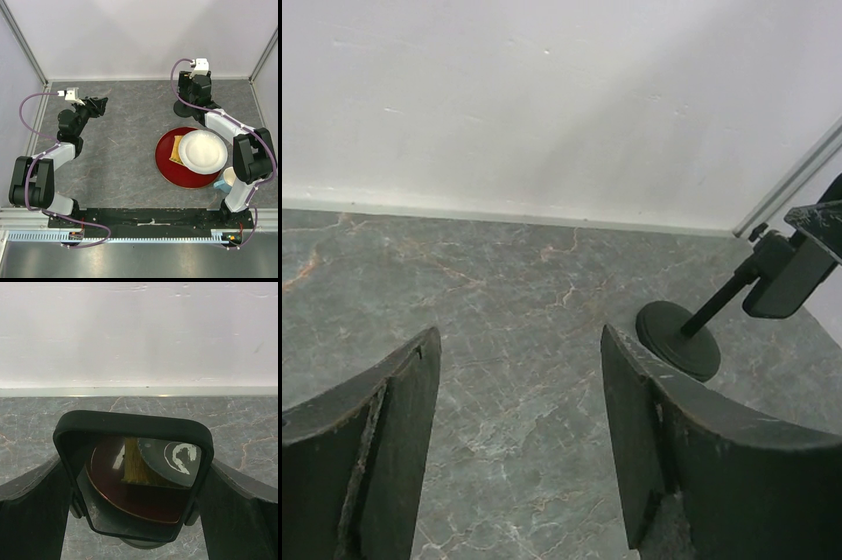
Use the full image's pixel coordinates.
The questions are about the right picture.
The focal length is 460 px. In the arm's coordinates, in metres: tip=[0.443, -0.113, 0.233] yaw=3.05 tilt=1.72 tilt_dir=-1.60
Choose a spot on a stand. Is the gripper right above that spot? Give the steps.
Stand: at (679, 339)
Going straight down, the gripper lands at: (389, 554)
Error right in the image ≈ 0.277 m
Error up in the image ≈ 0.254 m
Image right, in the arm's axes = (cos(yaw), sin(yaw)) = (cos(3.05), sin(3.05)) = (-0.996, 0.091)
Image up, in the arm's axes = (-sin(yaw), cos(yaw)) = (-0.091, -0.996)
Move = error right * image right + error up * image up = 0.277 * (-0.996, 0.091) + 0.254 * (-0.091, -0.996) = (-0.299, -0.228) m
New position = tip + move = (0.443, -0.113) + (-0.299, -0.228) = (0.144, -0.341) m
Distance to move = sqrt((-0.299)^2 + (-0.228)^2) = 0.376 m
Lined up (within 0.02 m)? 0.376 >= 0.02, so no
